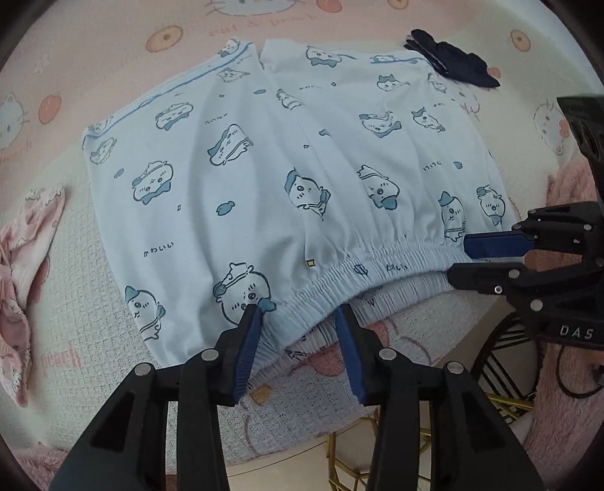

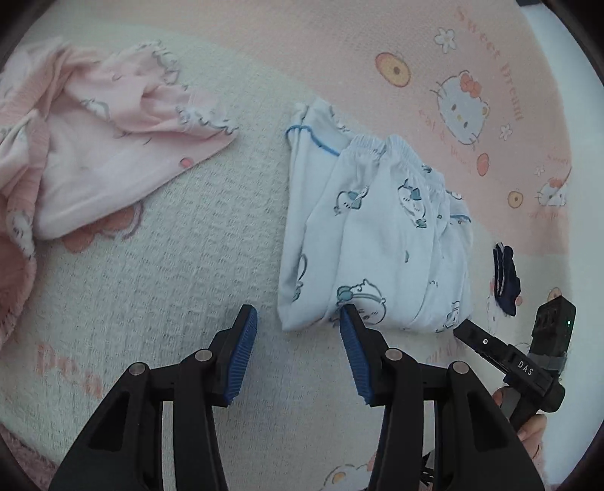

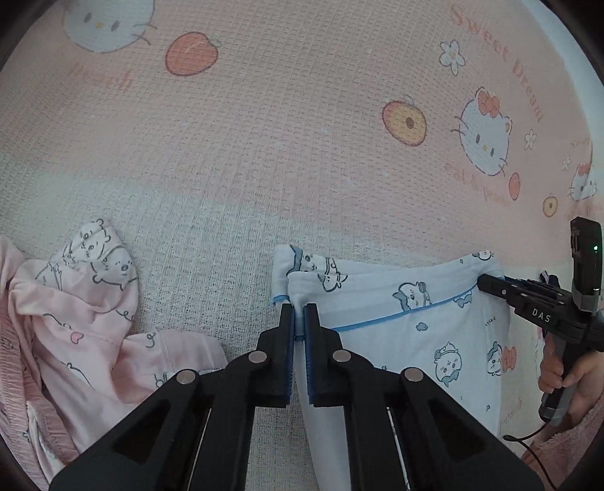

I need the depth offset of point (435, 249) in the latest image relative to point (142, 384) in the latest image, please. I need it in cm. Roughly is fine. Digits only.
11
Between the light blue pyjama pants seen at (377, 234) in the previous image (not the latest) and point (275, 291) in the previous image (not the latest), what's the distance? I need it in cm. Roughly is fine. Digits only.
6
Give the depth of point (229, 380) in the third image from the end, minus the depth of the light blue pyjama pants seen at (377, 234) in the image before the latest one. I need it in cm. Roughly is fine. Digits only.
-5
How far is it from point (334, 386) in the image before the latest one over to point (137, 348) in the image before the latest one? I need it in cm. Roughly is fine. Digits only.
12
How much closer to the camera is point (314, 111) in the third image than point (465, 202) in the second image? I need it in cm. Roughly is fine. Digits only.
11
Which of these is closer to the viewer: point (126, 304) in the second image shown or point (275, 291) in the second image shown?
point (126, 304) in the second image shown
